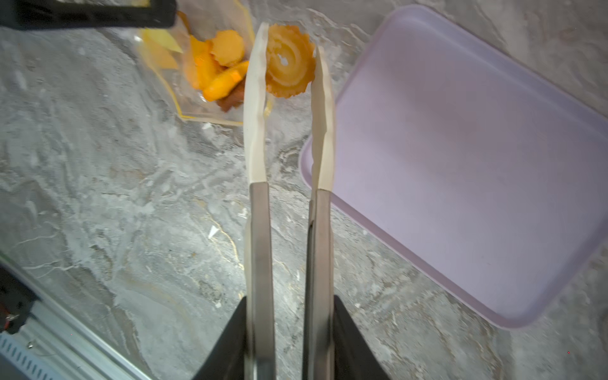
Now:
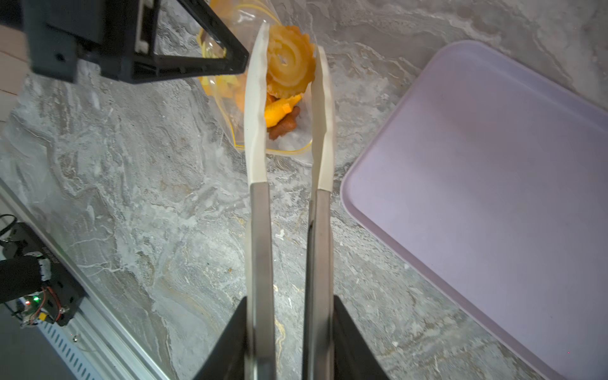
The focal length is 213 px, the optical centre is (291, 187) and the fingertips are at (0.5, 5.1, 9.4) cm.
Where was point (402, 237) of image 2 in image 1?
[362, 207]
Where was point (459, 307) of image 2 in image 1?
[413, 265]
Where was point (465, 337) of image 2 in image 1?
[418, 290]
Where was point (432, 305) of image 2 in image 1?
[389, 265]
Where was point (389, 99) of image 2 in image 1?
[343, 68]
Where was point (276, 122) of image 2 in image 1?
[227, 92]
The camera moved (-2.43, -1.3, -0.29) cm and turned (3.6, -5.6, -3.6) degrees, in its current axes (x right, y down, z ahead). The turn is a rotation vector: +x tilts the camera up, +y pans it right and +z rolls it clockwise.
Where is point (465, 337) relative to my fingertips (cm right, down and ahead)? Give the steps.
Same point in image 1: (418, 290)
Lens distortion: small
Without the rotation = (418, 290) rotated by (-3.6, 5.6, 3.6) degrees = (445, 324)
Disparity in x = 445 - 465 = -20 px
Pixels from centre = 445 - 291 = 154 px
Depth = (focal length × move right - pixels from centre × move ahead) / disparity = (213 × (-2.43) - 154 × (-0.29)) / (-20) = (-517.59 - (-44.66)) / (-20) = -472.93 / (-20) = 23.6 cm
Right of the camera ≈ 19.4 cm
Down from the camera ≈ 15.5 cm
Offset = (right, down, depth) - fingertips = (19.4, 15.5, 23.6) - (0.5, 5.1, 9.4) = (18.9, 10.4, 14.2) cm
Between the fingers? no
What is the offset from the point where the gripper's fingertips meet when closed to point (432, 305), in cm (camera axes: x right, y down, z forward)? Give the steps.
Same point in image 1: (389, 265)
Lens distortion: small
Without the rotation = (389, 265) rotated by (-3.6, 5.6, 3.6) degrees = (413, 292)
Disparity in x = 413 - 432 = -19 px
Pixels from centre = 413 - 291 = 122 px
Depth = (focal length × move right - pixels from centre × move ahead) / disparity = (213 × (-2.43) - 122 × (-0.29)) / (-19) = (-517.59 - (-35.38)) / (-19) = -482.21 / (-19) = 25.4 cm
Right of the camera ≈ 16.9 cm
Down from the camera ≈ 13.2 cm
Offset = (right, down, depth) - fingertips = (16.9, 13.2, 25.4) - (0.5, 5.1, 9.4) = (16.4, 8.1, 16.0) cm
Between the fingers? no
